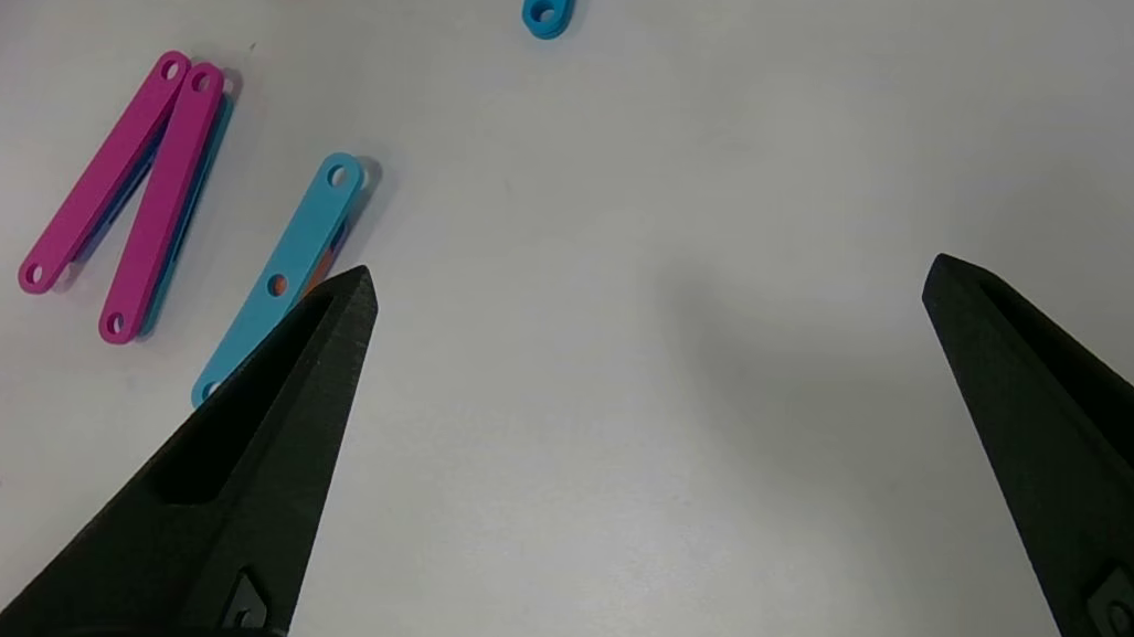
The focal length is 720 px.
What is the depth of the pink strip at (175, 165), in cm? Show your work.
True span: about 12.8 cm
Endpoints: (114, 343), (210, 65)
Span in the image = sqrt((210 - 114)^2 + (343 - 65)^2) = 294 px
Distance from the camera = focal length * true span / span in the image = 720 * 12.8 / 294 = 31.3 cm
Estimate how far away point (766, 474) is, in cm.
23.3
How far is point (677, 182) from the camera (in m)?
0.260
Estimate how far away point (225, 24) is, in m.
0.334
